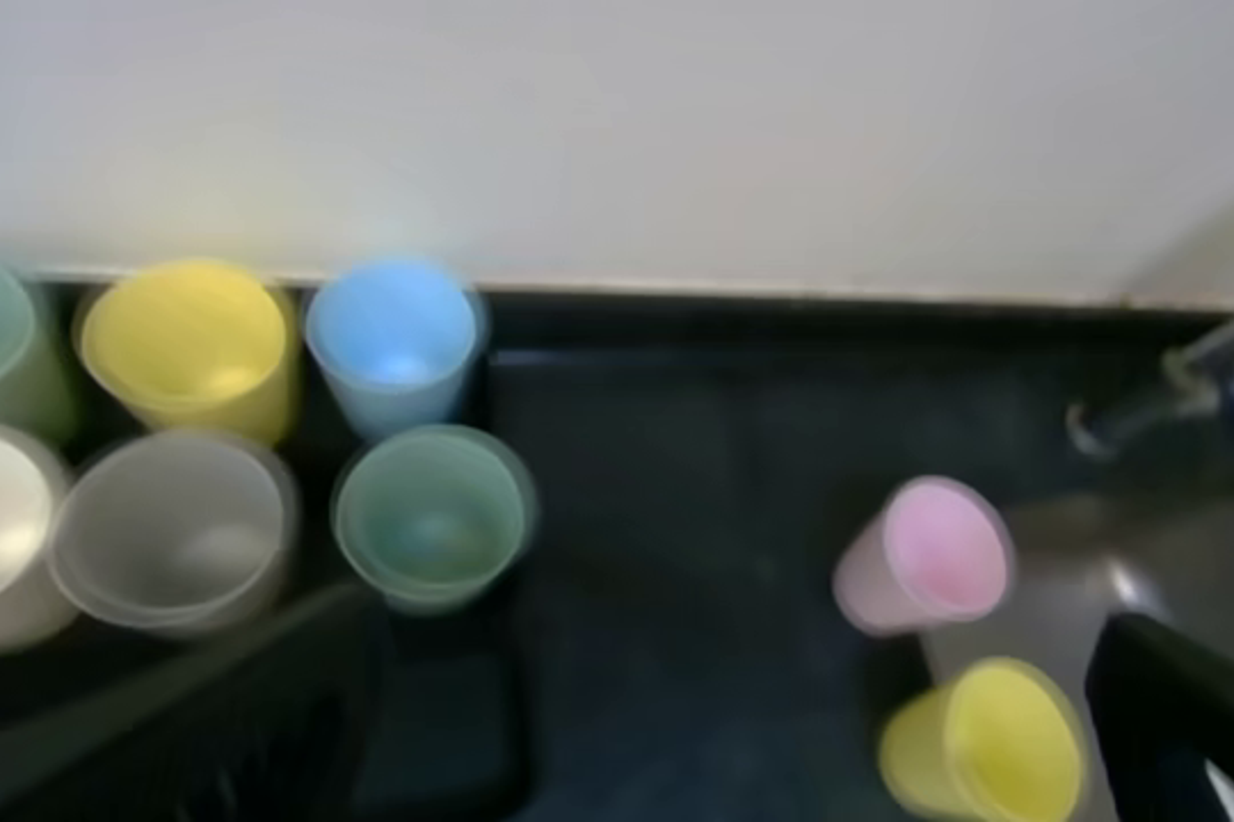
Based on the image, is the pink cup at pixel column 924, row 574 more than 0.2m across?
Answer: No
Work out the camera-relative left/right, up/down and forward/back move that takes the pink cup at pixel column 924, row 574 to the spot where the yellow cup at pixel column 983, row 761 is. Round it.
Answer: Right: 0.02m, down: 0.09m, back: 0.04m
